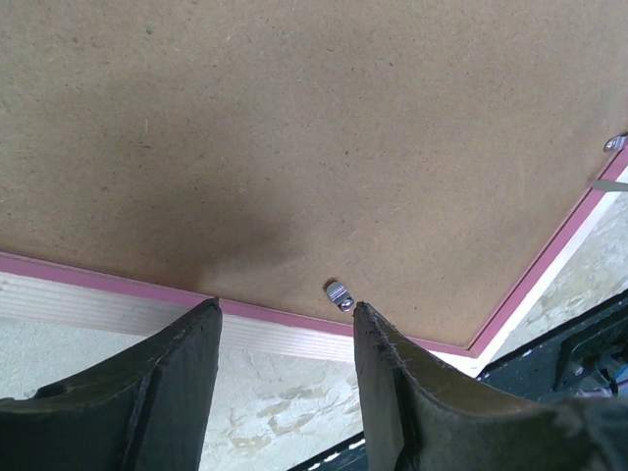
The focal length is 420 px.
what's the gap in depth from point [87, 126] to point [476, 128]
I need it in mm.
64 millimetres

what's the gap in depth from point [109, 119] to point [611, 277]
I need it in mm.
226 millimetres

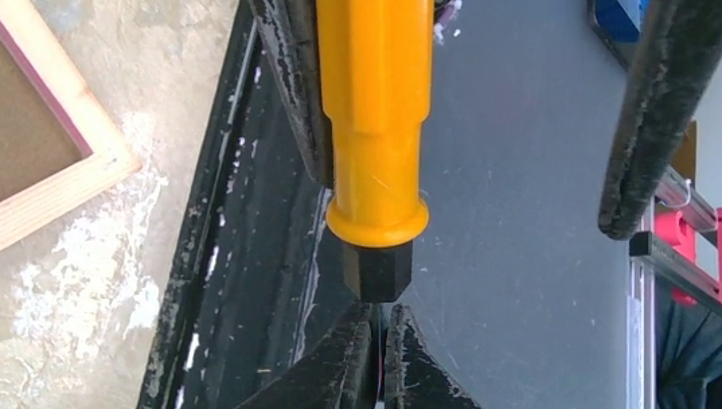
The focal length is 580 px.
what's the gap in depth from point [373, 162] to point [234, 400]
I need it in mm.
204 millimetres

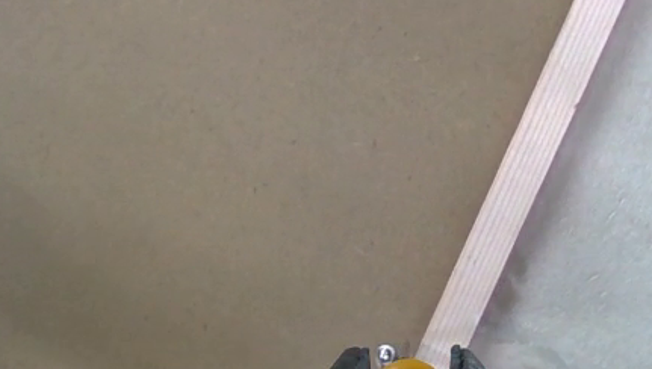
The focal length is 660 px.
what's the gap in depth from point [539, 238] to point [43, 155]
I need it in mm.
58 millimetres

